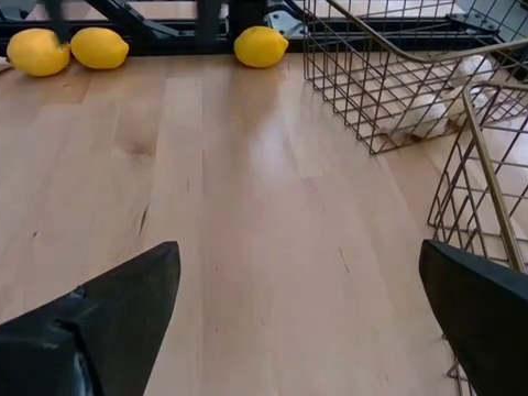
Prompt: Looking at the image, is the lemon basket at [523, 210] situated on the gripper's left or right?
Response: Right.

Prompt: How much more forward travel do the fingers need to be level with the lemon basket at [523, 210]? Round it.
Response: 8 in.

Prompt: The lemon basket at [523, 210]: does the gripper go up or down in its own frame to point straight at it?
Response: Down.

